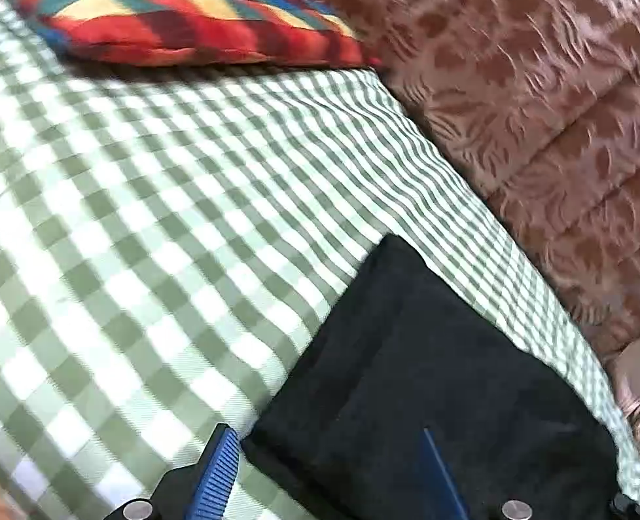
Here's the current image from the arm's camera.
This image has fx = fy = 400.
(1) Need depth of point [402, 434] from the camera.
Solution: About 17.4 cm
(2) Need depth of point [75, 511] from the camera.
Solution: About 8.5 cm
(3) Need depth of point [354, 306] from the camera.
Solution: About 21.0 cm
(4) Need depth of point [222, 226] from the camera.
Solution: About 19.4 cm
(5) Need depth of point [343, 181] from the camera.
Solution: About 30.9 cm
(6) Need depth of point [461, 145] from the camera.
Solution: About 53.2 cm
